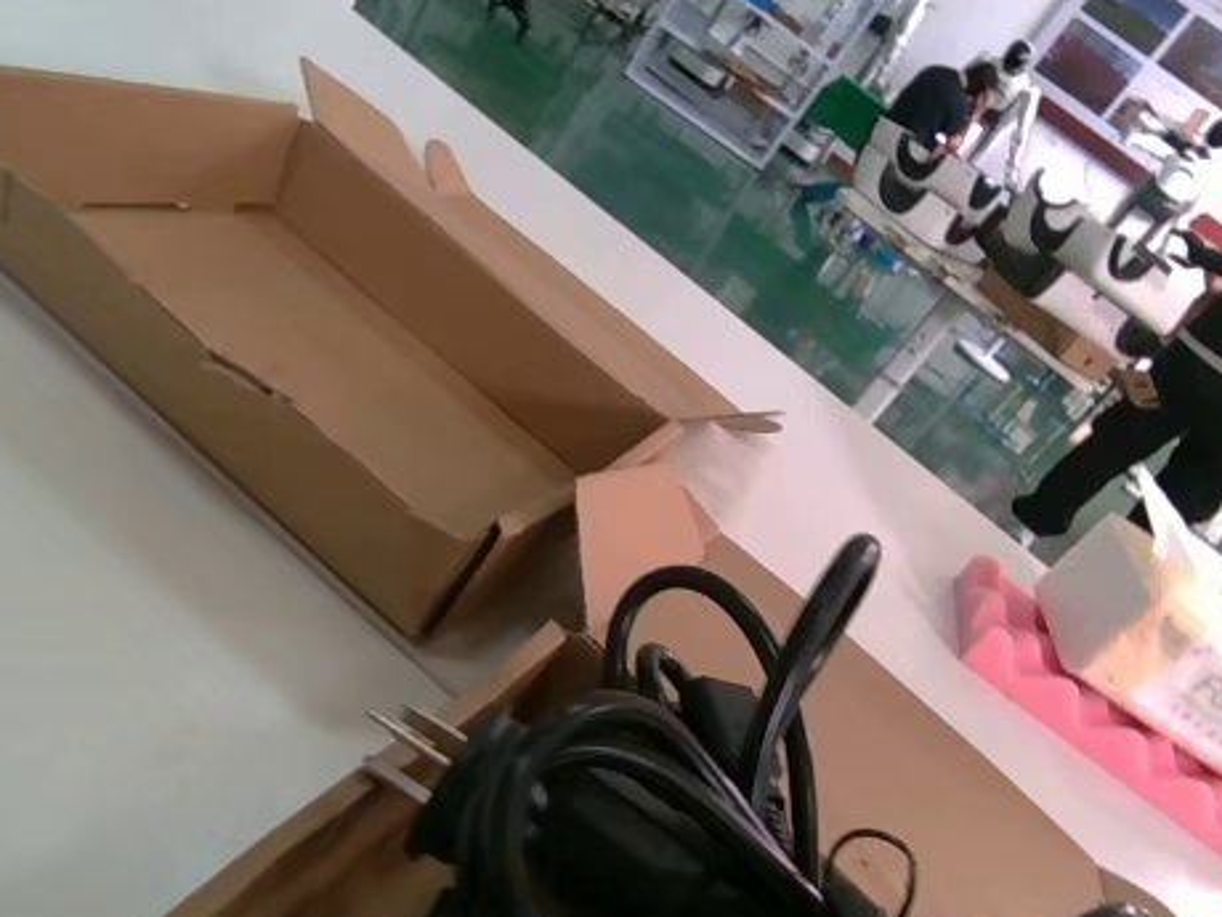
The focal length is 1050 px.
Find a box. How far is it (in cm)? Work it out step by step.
Pixel: (1026, 317)
Endpoints: (979, 283), (1108, 372)
Size in the image = sqrt((1108 - 979)^2 + (372 - 283)^2) = 157 px
Physical size: about 26.9 cm
Depth = focal length * physical size / size in the image = 1050 * 26.9 / 157 = 179.9 cm
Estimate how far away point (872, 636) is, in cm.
54.3
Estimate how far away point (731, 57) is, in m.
5.986
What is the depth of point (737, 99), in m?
6.067
